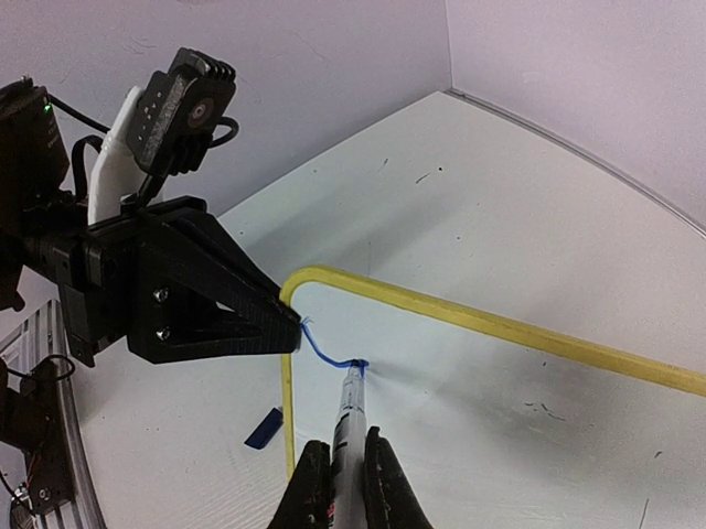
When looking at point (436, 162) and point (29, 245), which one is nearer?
point (29, 245)

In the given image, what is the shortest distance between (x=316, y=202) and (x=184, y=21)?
281 millimetres

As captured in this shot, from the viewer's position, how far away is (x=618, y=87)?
361 mm

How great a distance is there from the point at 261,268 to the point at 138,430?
228 millimetres

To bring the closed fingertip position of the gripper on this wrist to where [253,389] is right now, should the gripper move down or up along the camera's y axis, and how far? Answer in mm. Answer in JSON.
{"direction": "down", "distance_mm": 65}

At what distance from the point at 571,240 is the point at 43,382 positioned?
651 mm

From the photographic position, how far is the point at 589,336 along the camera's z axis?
0.973 feet

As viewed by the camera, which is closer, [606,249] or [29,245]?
[29,245]

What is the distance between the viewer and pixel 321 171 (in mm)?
519

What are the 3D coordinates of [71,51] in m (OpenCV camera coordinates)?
(-0.298, -0.234, 0.295)

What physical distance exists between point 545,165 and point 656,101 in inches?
7.01

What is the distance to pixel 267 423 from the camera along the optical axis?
1.020 ft

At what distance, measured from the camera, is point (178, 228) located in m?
0.17

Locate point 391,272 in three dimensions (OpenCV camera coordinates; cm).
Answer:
(4.8, 0.7, 38.9)

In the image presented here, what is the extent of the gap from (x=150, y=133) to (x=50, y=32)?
32.9cm

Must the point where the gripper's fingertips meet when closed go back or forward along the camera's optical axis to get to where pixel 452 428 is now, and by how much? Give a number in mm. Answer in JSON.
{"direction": "forward", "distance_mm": 47}

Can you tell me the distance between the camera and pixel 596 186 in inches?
15.85

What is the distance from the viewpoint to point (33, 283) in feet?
1.39

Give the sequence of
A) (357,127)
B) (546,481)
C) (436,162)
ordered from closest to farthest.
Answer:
(546,481)
(436,162)
(357,127)

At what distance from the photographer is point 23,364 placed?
396 mm

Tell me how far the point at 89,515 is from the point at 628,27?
2.599 ft

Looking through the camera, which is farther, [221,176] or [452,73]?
[452,73]

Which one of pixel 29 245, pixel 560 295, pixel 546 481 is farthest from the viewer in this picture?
pixel 560 295

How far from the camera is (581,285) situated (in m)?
0.33

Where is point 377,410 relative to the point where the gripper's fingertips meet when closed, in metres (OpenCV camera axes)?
(0.012, 0.012, 0.063)

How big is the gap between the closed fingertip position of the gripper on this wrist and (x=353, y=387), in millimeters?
42

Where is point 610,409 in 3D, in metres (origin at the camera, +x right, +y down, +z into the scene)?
(0.094, 0.051, 0.105)
